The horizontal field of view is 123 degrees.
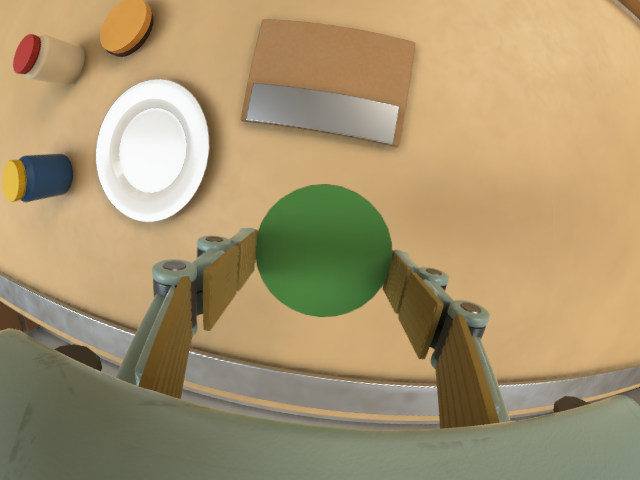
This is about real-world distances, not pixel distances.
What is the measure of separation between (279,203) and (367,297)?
9.5 cm

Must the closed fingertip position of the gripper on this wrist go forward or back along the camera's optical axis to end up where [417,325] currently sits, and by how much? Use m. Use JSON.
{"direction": "back", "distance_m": 0.054}

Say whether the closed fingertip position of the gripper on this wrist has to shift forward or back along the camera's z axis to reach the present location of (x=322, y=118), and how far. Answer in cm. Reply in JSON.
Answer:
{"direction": "forward", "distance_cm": 16.7}

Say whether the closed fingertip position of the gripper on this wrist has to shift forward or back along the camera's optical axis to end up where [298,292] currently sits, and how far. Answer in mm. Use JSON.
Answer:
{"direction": "forward", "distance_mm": 21}

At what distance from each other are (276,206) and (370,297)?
96 millimetres

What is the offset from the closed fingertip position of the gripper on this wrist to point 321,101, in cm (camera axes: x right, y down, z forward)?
(0.1, -20.1, 16.1)

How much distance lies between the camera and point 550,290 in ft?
1.391

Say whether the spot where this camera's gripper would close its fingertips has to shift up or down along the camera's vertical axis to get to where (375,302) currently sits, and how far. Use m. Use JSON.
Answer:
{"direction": "down", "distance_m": 0.075}

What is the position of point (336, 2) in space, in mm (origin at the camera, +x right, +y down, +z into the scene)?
(24, -342, 333)

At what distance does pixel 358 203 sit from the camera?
0.202 m

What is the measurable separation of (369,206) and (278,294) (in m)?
0.094

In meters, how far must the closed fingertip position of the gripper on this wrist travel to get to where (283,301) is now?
0.046

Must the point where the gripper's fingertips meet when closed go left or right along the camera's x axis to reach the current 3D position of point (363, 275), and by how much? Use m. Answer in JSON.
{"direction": "right", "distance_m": 0.030}

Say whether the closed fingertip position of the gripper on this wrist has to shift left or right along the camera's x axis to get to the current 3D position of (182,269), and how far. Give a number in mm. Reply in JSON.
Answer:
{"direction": "left", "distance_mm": 61}

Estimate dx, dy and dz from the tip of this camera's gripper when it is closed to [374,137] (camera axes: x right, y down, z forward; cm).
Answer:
(7.0, -15.4, 16.9)

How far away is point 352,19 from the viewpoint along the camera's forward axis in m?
0.339

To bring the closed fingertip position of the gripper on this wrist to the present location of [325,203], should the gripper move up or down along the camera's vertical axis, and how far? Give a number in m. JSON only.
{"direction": "up", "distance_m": 0.045}

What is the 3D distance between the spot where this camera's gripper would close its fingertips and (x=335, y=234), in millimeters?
27

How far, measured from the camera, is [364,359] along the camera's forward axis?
1.532ft

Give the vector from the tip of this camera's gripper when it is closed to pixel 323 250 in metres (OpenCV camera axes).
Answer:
(0.001, -0.013, 0.012)
